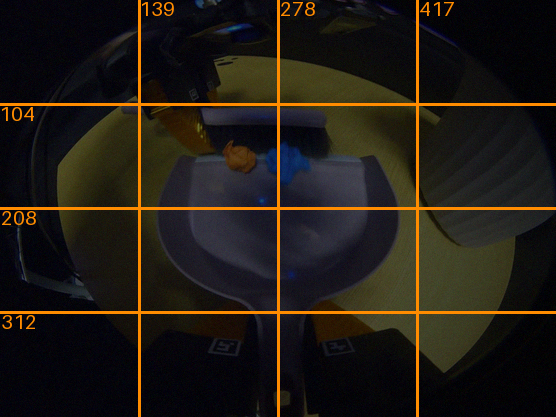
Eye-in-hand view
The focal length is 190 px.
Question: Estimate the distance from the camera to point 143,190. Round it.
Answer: Around 21 centimetres.

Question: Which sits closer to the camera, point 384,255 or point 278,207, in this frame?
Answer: Point 384,255.

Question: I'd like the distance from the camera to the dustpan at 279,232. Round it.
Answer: Around 16 centimetres.

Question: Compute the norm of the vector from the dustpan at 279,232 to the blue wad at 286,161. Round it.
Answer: Around 8 centimetres.

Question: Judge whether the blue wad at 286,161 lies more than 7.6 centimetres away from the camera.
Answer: Yes.

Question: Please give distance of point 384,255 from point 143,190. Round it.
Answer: Around 28 centimetres.

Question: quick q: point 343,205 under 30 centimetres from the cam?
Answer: Yes.

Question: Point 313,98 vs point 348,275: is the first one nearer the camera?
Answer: No.

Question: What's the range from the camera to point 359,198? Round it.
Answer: Around 17 centimetres.

